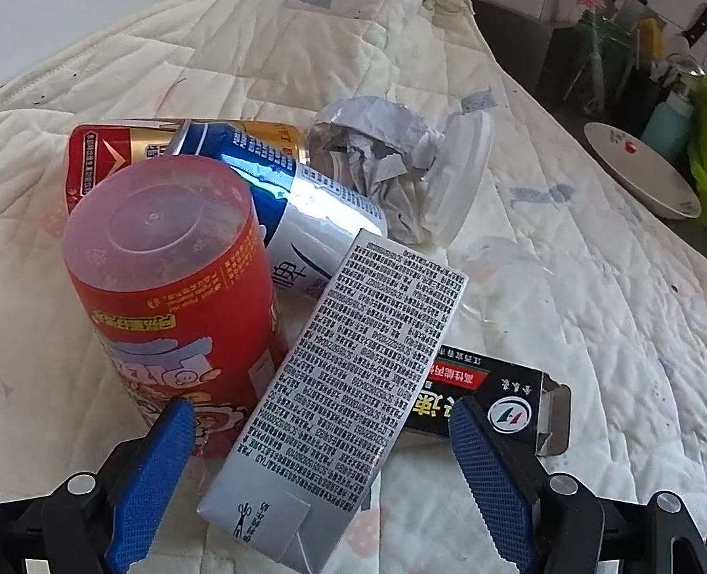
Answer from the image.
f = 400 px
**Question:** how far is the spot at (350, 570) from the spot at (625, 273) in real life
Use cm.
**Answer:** 30 cm

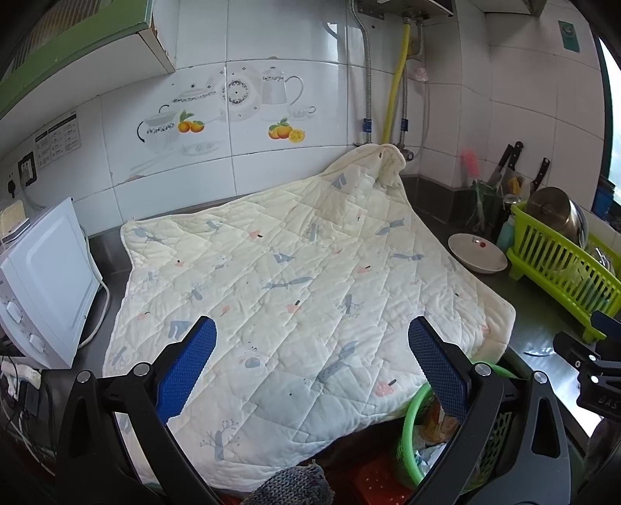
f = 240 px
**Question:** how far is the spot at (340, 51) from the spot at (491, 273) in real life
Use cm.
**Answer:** 72 cm

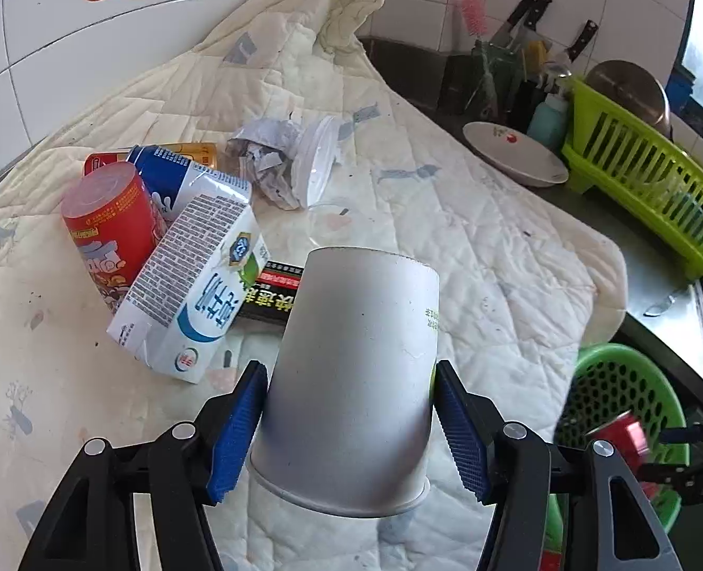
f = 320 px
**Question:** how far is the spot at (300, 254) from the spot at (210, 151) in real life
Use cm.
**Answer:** 14 cm

